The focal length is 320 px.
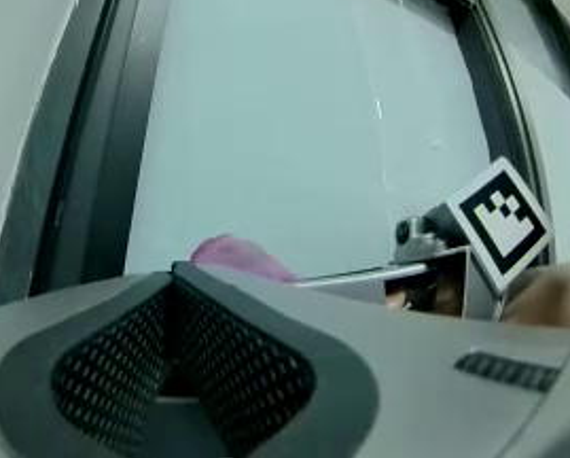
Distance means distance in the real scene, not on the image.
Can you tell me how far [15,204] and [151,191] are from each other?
157 millimetres

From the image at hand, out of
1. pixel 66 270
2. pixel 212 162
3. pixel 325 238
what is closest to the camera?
pixel 66 270

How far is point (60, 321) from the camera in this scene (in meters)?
0.070

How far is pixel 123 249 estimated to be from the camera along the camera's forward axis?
0.792 feet

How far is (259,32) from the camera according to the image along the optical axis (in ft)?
1.406

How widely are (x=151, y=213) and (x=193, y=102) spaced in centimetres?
14.8

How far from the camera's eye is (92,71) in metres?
0.224

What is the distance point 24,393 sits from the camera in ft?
0.154

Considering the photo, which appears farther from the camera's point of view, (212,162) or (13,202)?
(212,162)

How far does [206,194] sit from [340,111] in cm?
26.6

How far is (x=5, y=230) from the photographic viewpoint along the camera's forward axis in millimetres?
173

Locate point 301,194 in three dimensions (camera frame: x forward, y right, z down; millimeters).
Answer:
(439, 23, -45)

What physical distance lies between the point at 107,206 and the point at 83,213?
20 mm

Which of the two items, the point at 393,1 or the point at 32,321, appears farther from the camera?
the point at 393,1

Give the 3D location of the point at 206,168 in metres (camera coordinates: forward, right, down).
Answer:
(0.364, -0.089, -0.068)

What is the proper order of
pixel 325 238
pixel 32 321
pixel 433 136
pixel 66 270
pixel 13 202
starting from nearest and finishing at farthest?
pixel 32 321, pixel 13 202, pixel 66 270, pixel 325 238, pixel 433 136

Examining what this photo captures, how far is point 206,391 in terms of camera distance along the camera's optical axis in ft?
0.353

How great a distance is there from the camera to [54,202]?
211mm

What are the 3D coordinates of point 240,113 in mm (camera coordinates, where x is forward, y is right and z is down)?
(396, -52, -147)

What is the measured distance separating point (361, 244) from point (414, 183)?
17.3cm

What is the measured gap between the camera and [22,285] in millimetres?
181

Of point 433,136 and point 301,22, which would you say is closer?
point 301,22

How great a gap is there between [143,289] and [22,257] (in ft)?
0.522
